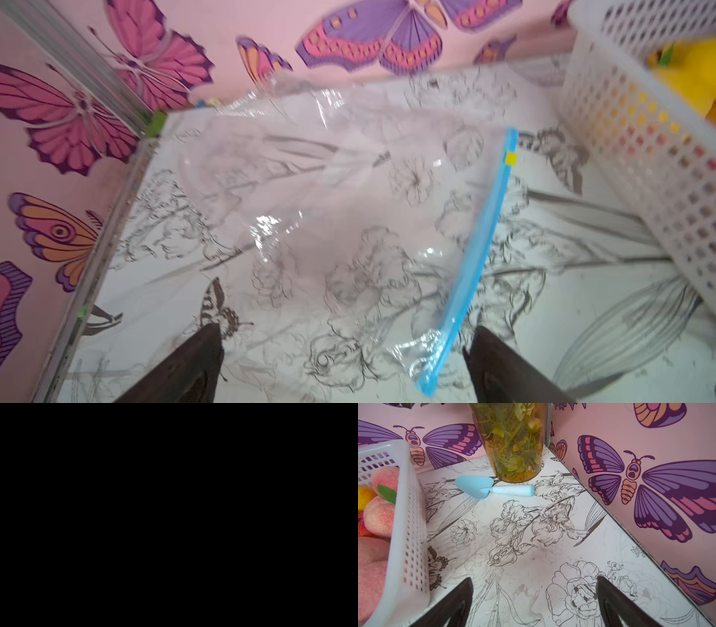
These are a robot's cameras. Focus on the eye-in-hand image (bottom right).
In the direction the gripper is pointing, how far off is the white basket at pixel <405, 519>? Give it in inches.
3.1 in.
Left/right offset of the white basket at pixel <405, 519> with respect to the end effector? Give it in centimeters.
Left 16.8 cm.
